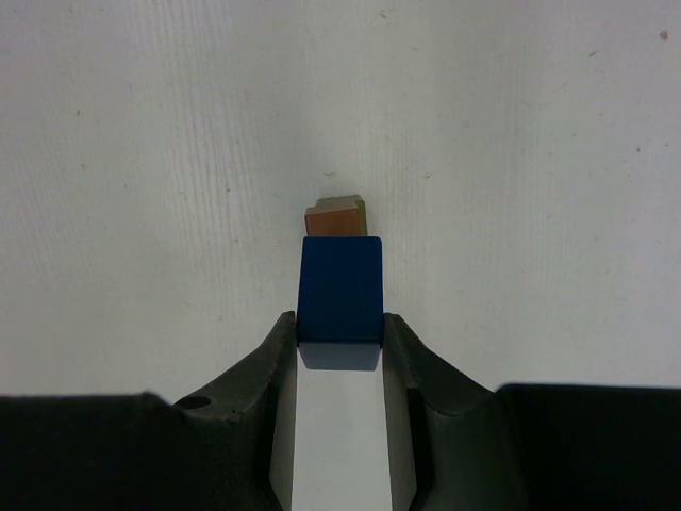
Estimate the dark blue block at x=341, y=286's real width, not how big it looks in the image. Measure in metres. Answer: roughly 0.027 m
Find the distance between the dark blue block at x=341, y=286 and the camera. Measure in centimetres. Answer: roughly 13.7 cm
